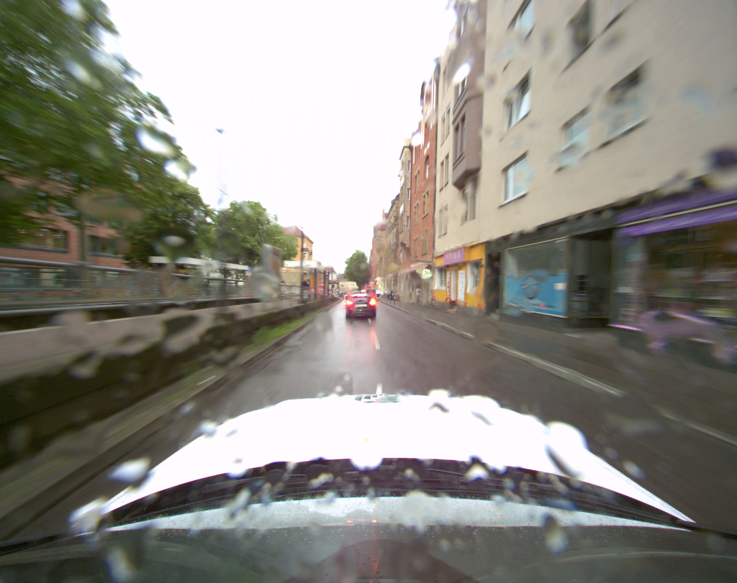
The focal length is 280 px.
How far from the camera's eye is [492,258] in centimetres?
1290

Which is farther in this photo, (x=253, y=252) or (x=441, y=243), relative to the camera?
(x=253, y=252)

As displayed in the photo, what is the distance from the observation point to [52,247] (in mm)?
26250

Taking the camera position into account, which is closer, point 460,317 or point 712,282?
point 712,282

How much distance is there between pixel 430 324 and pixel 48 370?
1203 cm

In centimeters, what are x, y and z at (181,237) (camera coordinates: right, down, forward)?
(-1931, -518, 2767)

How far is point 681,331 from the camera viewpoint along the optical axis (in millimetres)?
5591

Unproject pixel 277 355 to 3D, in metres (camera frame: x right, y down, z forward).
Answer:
(-2.43, 1.62, 6.95)

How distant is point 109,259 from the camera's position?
32.3 meters

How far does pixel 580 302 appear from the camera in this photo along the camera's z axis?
854cm

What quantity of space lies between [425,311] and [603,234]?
38.7 ft

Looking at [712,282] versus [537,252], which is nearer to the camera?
[712,282]

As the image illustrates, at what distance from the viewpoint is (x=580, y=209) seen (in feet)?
23.9

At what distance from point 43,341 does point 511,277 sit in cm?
1231

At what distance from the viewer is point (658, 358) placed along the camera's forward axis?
557 centimetres

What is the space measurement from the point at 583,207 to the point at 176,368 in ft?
31.4

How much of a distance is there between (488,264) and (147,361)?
1265cm

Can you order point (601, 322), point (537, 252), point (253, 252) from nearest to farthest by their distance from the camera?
1. point (601, 322)
2. point (537, 252)
3. point (253, 252)

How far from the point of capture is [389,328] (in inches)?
454

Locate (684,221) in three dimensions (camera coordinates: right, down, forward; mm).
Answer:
(5869, -1272, 5206)

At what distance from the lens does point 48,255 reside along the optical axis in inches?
1017

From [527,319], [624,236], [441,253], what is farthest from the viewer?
[441,253]

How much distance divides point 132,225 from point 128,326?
88.3 ft
